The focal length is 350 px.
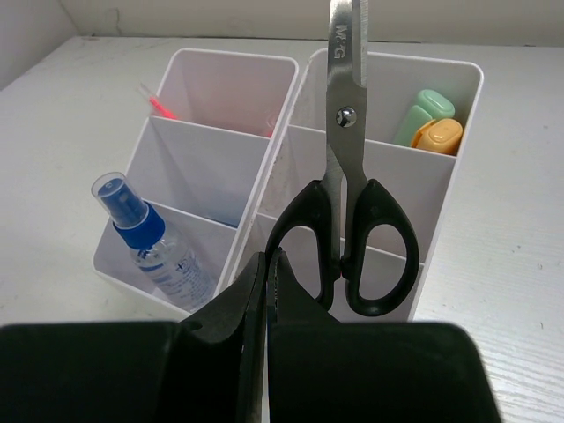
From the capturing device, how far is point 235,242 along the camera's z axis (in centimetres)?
18.6

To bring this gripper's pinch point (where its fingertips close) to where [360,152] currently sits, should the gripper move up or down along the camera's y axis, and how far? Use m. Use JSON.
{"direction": "up", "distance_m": 0.041}

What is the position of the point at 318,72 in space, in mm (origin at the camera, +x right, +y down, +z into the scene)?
(21, -86, 211)

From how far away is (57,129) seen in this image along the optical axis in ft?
1.465

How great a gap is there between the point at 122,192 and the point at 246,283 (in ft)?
0.309

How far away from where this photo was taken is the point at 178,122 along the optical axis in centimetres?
22.1

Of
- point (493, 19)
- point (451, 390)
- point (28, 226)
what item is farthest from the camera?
point (493, 19)

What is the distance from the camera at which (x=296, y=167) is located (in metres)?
0.219

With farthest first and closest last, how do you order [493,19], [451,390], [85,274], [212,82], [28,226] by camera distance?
[493,19]
[28,226]
[85,274]
[212,82]
[451,390]

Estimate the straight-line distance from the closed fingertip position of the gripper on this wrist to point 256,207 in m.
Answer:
0.051

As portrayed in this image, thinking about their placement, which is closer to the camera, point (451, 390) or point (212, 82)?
point (451, 390)

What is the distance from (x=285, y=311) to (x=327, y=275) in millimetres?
62

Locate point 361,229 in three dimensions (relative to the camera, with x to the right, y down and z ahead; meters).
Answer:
(0.030, 0.006, 0.134)

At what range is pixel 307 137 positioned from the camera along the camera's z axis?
0.648ft

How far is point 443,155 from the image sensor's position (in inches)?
6.59

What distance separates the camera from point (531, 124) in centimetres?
32.5

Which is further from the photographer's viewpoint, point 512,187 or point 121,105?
point 121,105

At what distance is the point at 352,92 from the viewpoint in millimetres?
117

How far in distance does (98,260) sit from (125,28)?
558 millimetres

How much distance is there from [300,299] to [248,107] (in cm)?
18.3

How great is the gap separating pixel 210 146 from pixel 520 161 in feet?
0.868

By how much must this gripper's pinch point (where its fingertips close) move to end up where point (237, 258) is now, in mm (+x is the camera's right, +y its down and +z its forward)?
(-20, 5, 41)

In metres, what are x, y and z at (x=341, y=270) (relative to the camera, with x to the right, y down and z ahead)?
(0.024, 0.023, 0.143)

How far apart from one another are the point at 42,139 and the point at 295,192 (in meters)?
0.386

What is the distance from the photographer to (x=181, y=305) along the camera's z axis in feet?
0.769

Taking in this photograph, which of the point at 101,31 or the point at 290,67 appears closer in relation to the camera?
the point at 290,67

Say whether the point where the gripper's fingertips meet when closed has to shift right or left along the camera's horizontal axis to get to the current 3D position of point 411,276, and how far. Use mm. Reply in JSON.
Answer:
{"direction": "right", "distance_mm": 57}
